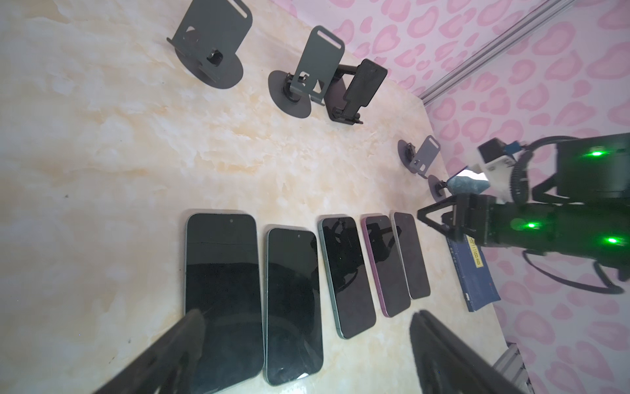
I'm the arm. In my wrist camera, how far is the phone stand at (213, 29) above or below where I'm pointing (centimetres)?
up: 13.4 cm
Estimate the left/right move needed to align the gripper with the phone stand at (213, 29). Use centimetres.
left: 10.1 cm
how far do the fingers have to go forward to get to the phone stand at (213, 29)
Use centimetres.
24.0 cm
